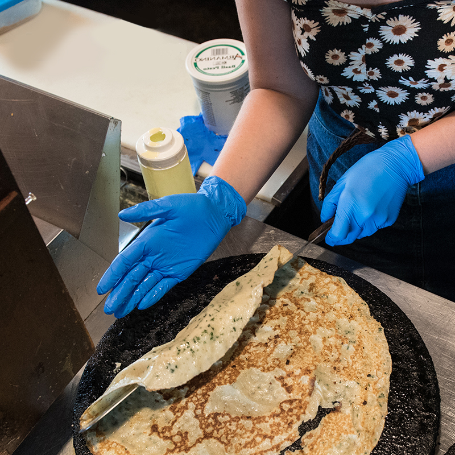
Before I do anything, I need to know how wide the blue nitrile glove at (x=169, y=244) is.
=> My estimate is 5 inches.
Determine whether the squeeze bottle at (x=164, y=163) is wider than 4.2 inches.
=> no
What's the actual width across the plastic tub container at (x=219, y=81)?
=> 4 inches or so.
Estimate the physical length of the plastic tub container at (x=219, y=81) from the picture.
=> I'd guess 6 inches.
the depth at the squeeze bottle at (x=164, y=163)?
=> Somewhere near 36 inches.
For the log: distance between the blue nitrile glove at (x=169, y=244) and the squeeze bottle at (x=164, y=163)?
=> I get 5 inches.
